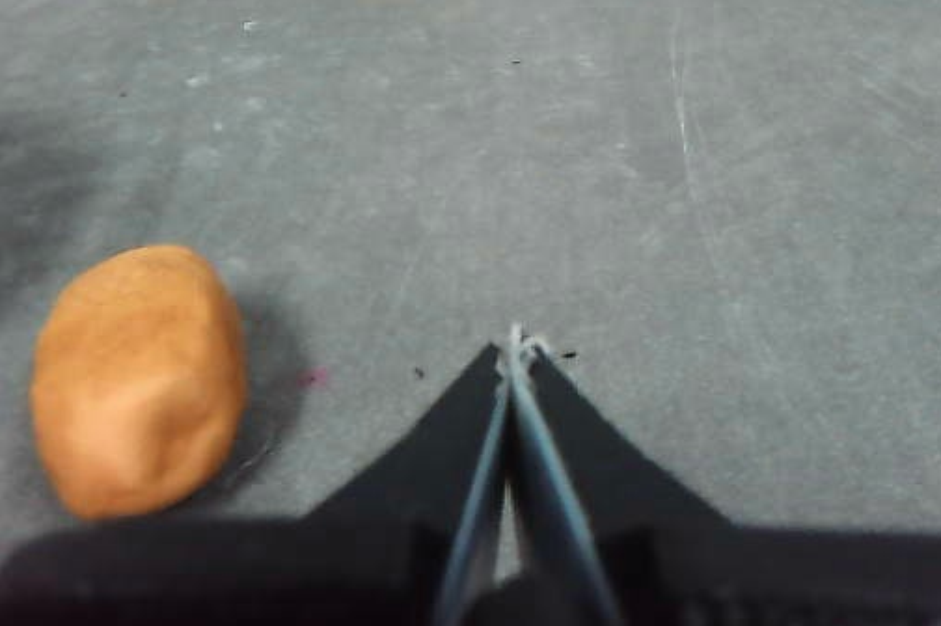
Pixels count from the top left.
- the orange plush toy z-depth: 226 mm
